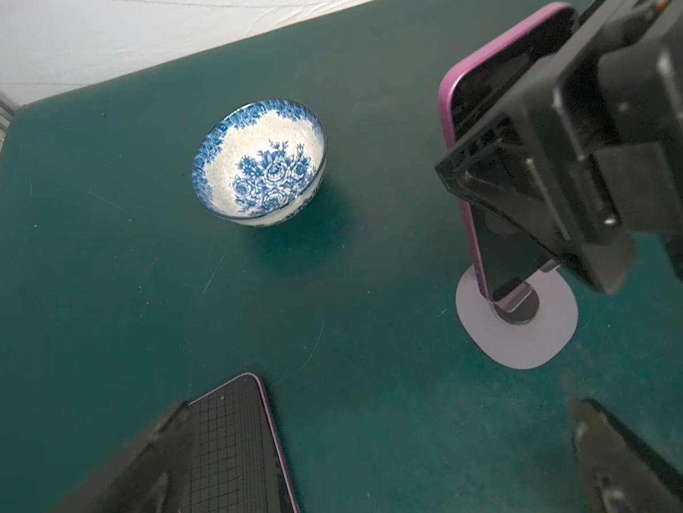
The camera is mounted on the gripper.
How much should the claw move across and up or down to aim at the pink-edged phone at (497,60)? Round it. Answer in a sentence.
To point right at the pink-edged phone at (497,60), I need to shift 5 cm right and 7 cm up.
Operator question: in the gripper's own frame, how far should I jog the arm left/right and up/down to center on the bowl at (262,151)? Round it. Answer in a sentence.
The in-plane displacement from the gripper axis to the bowl at (262,151) amounts to 11 cm left and 4 cm down.
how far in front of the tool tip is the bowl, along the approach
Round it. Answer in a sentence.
Along the tool axis, the bowl sits beyond the tool tip by 30 cm.
